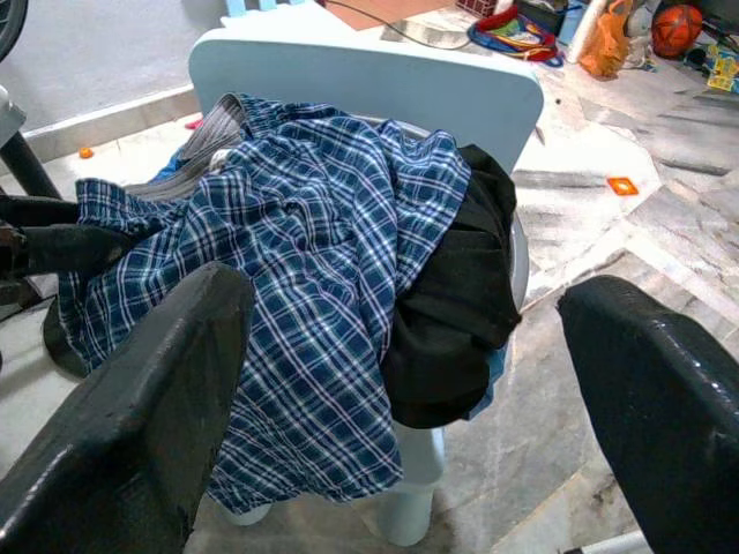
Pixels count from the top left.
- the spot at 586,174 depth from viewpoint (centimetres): 132.0
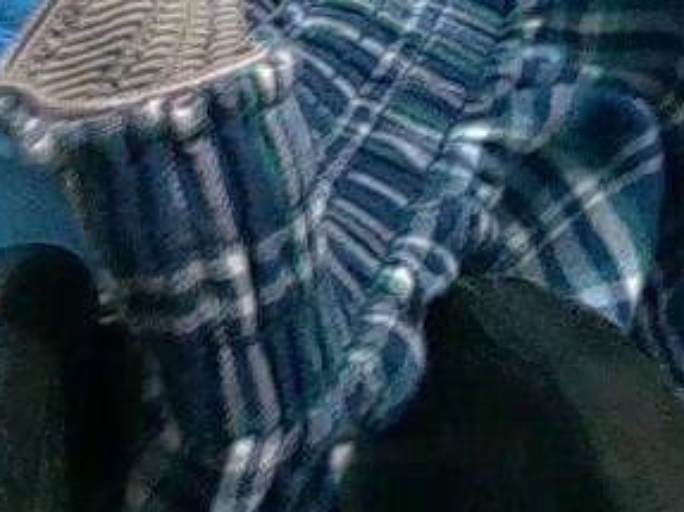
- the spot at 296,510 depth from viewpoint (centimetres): 8.6
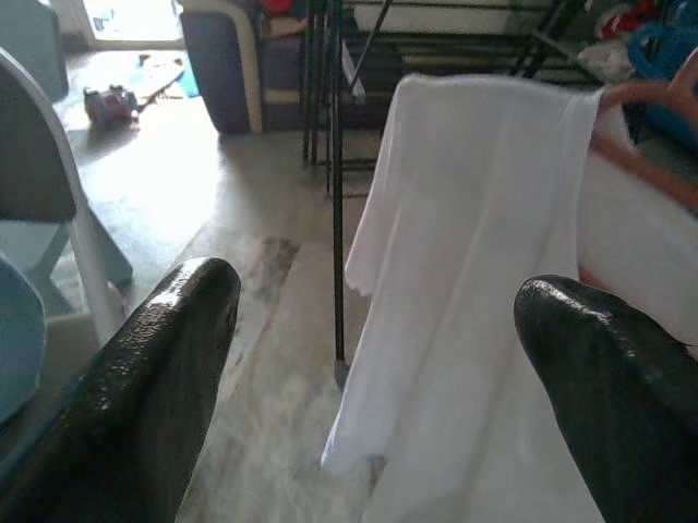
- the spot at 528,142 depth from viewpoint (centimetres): 26.3
